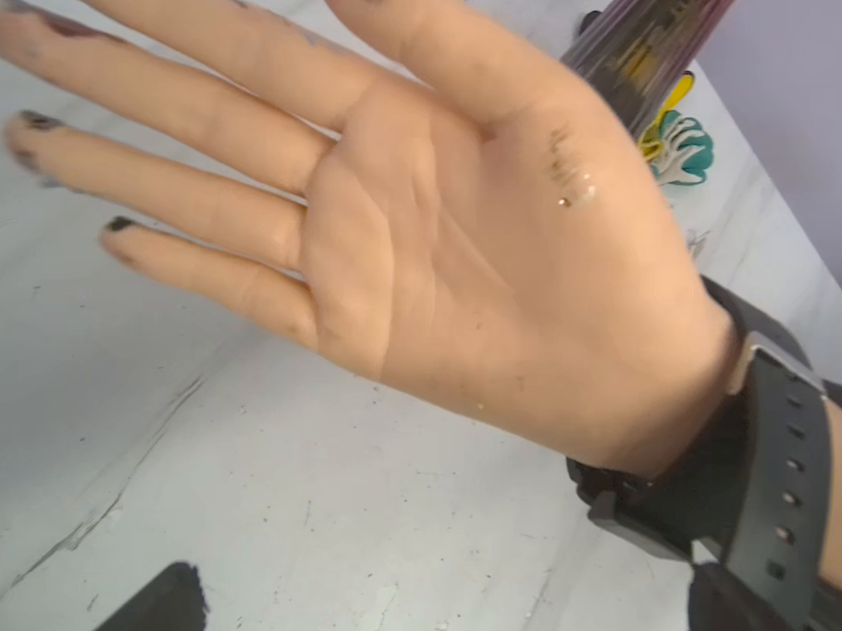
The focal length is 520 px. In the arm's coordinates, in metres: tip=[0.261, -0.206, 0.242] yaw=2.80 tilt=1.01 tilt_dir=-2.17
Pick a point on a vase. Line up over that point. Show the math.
Vase: at (631, 55)
Where the gripper would land: (290, 595)
Error right in the image ≈ 0.198 m
Error up in the image ≈ 0.355 m
Image right, in the arm's axes = (cos(yaw), sin(yaw)) = (cos(2.80), sin(2.80)) = (-0.942, 0.335)
Image up, in the arm's axes = (-sin(yaw), cos(yaw)) = (-0.335, -0.942)
Move = error right · image right + error up · image up = 0.198 · (-0.942, 0.335) + 0.355 · (-0.335, -0.942) = (-0.305, -0.268) m
Goal = tip + move = (0.261, -0.206) + (-0.305, -0.268) = (-0.044, -0.474) m
Distance to move = √((-0.305)² + (-0.268)²) = 0.406 m
Lined up before the move (within 0.02 m)? 0.406 ≥ 0.02, so no
